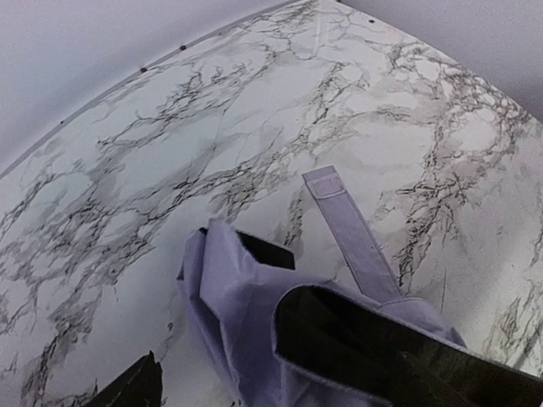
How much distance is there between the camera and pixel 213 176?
27.0cm

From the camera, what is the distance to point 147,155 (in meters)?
0.285

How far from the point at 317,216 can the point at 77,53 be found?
0.350 m

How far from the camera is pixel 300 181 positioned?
26.8 cm

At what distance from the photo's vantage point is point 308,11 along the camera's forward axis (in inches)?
17.49

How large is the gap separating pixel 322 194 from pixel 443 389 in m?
0.206

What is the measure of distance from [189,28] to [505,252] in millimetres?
494

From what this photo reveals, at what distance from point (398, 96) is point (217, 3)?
0.307 meters

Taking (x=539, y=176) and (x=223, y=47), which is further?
(x=223, y=47)

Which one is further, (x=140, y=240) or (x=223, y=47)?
(x=223, y=47)

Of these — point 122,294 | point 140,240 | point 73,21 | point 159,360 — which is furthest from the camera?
point 73,21

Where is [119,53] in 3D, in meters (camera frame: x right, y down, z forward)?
(-0.205, -0.206, 0.349)

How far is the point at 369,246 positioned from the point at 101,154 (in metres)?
0.277

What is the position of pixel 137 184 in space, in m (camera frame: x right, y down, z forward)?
(-0.124, -0.018, 0.267)

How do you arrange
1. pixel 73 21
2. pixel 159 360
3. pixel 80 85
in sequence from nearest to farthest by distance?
pixel 159 360 → pixel 73 21 → pixel 80 85

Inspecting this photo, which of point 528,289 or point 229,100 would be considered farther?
point 229,100

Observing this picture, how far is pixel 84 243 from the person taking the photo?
23.7 centimetres

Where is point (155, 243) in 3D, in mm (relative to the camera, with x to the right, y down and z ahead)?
(-94, 33, 238)

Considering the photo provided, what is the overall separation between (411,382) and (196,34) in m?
0.491

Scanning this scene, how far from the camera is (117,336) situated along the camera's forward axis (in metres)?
0.199

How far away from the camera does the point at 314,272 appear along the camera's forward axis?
226mm

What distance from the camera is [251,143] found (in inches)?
11.44

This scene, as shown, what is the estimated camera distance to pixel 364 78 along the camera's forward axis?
13.62 inches
